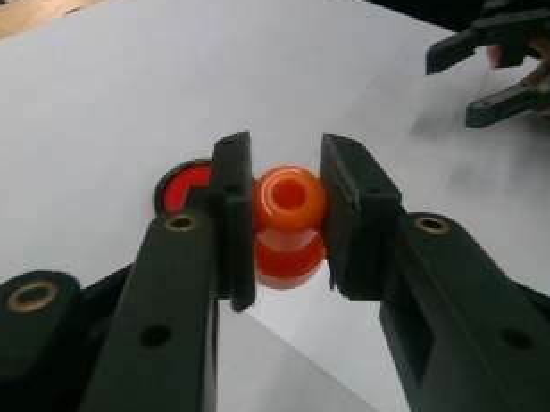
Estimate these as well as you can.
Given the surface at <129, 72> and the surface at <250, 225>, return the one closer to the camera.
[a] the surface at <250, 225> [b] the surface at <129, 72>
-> a
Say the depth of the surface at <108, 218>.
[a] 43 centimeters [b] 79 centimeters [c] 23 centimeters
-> c
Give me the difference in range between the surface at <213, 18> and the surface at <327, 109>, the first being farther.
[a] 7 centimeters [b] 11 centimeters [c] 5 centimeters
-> a
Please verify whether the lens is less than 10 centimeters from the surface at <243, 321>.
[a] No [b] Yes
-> a
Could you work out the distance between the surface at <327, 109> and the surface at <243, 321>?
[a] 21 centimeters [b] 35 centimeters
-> a
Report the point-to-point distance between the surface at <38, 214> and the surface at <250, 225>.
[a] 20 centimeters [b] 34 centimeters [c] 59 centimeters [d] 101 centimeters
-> a
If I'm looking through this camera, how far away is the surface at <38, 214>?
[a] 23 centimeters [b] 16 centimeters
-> a
